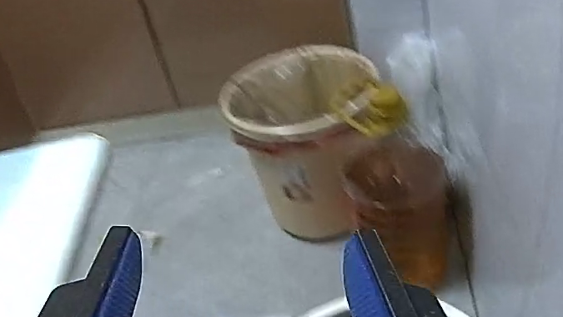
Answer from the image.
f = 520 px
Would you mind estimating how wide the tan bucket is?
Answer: 207 mm
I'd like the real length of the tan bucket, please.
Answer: 329 mm
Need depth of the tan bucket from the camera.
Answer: 985 mm
